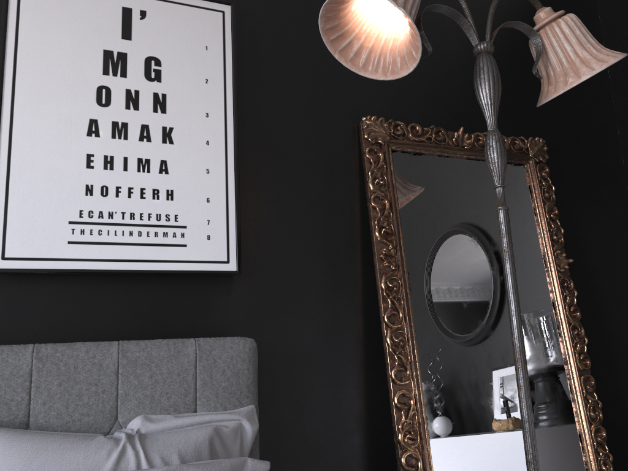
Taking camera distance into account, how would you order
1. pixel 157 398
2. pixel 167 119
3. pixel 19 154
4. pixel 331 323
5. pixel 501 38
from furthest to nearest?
1. pixel 501 38
2. pixel 331 323
3. pixel 167 119
4. pixel 19 154
5. pixel 157 398

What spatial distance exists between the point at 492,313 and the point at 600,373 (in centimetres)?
73

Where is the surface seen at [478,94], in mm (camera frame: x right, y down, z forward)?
(513, -474, 1701)

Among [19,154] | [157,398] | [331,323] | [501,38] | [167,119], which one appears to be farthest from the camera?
[501,38]

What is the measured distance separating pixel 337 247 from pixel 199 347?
70 cm

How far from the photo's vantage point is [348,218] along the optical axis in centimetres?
219

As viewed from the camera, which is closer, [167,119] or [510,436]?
[167,119]

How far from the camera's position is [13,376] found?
1.51 m

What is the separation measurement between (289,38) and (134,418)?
5.17 feet

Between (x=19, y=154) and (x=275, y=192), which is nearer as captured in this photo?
(x=19, y=154)

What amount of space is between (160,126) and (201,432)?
1050mm

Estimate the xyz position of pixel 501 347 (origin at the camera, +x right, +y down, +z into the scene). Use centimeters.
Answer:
(77, 41, 222)

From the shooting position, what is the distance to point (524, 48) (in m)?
2.77

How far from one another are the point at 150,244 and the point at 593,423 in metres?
1.91

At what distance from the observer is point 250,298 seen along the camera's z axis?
1.98m

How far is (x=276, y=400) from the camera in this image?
194 cm

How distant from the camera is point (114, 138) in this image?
1.86 m

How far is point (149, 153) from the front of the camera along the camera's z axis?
1.89 m

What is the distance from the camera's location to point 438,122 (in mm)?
2463

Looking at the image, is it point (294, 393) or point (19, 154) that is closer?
point (19, 154)

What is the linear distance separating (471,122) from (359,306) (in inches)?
42.1

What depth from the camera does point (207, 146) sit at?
1.98 m

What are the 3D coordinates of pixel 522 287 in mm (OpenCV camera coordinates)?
(901, 179, 2347)
